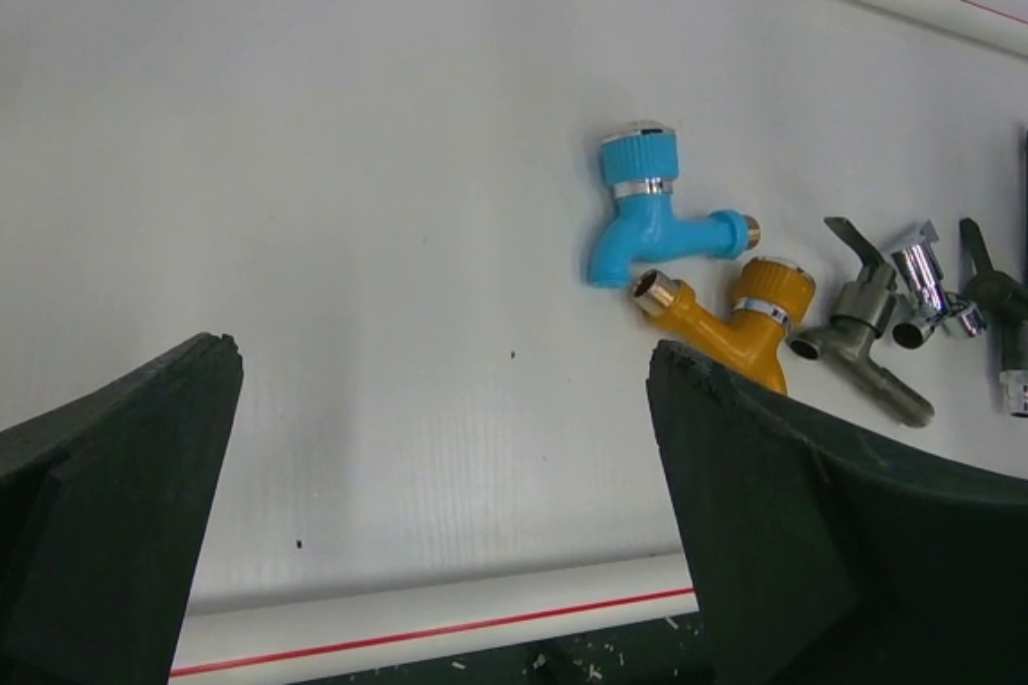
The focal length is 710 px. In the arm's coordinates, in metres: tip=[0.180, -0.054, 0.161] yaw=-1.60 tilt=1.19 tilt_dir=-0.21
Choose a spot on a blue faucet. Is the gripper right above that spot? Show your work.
Blue faucet: at (641, 156)
Spot straight below the gripper: (291, 404)
Error right in the image ≈ 0.159 m
Error up in the image ≈ 0.123 m
Image right, in the arm's axes = (cos(yaw), sin(yaw)) = (cos(-1.60), sin(-1.60)) = (-0.029, -1.000)
Image up, in the arm's axes = (-sin(yaw), cos(yaw)) = (1.000, -0.029)
Move = error right · image right + error up · image up = 0.159 · (-0.029, -1.000) + 0.123 · (1.000, -0.029) = (0.118, -0.163) m
Goal = tip + move = (0.180, -0.054) + (0.118, -0.163) = (0.298, -0.217) m
Distance to move = √(0.118² + (-0.163)²) = 0.201 m
Lined up (within 0.02 m)? 0.201 ≥ 0.02, so no
